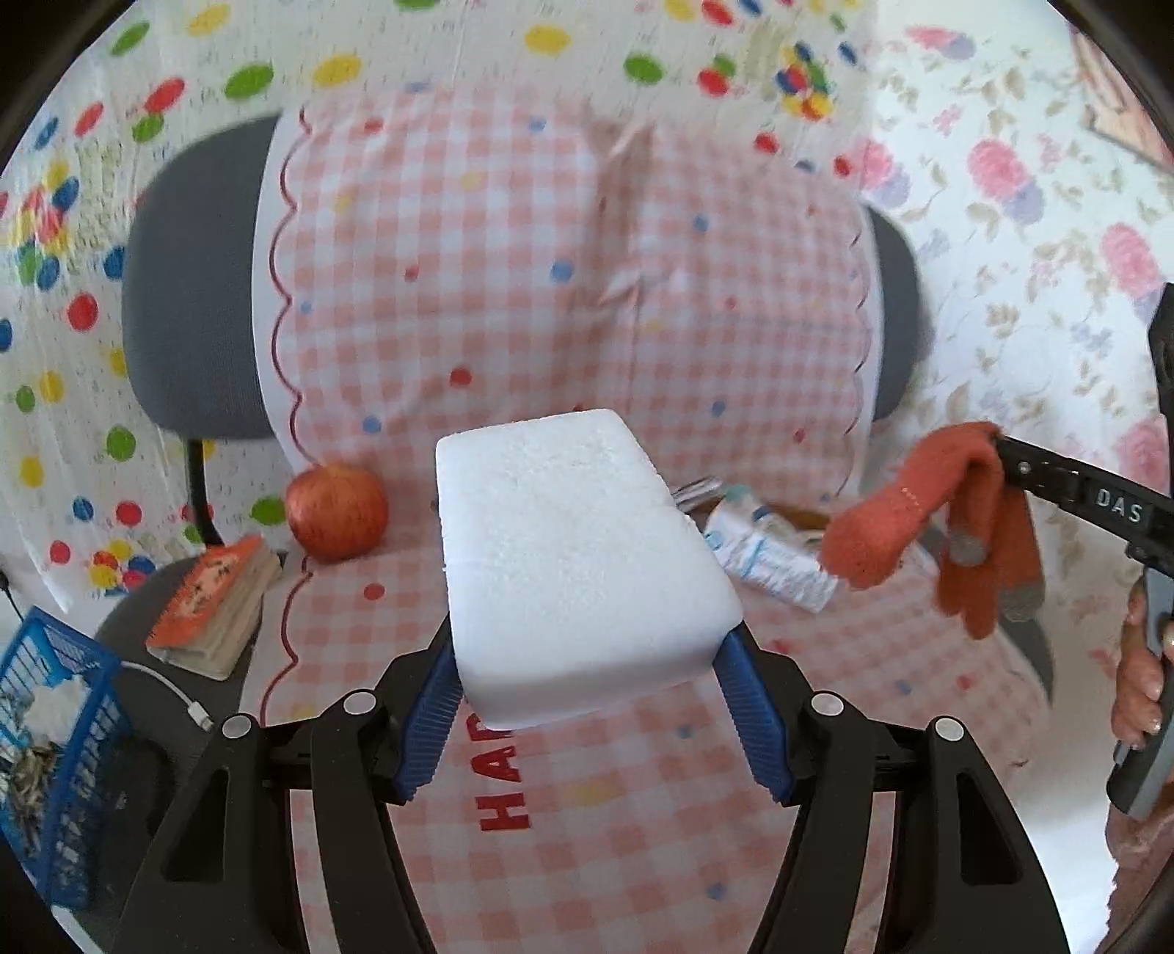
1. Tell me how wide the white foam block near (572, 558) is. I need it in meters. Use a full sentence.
The white foam block near (572, 558) is roughly 0.065m across.
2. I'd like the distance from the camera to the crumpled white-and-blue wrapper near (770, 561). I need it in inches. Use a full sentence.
From where the picture was taken, the crumpled white-and-blue wrapper near (770, 561) is about 12.1in away.
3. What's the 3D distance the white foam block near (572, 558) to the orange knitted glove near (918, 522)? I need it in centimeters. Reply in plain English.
Straight-line distance, the white foam block near (572, 558) to the orange knitted glove near (918, 522): 12.4cm.
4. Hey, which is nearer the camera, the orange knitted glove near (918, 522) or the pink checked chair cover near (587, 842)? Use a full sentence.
Measured from the camera, the closer of the orange knitted glove near (918, 522) and the pink checked chair cover near (587, 842) is the orange knitted glove.
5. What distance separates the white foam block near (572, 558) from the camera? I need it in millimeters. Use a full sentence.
The distance between the lens and the white foam block near (572, 558) is 110mm.
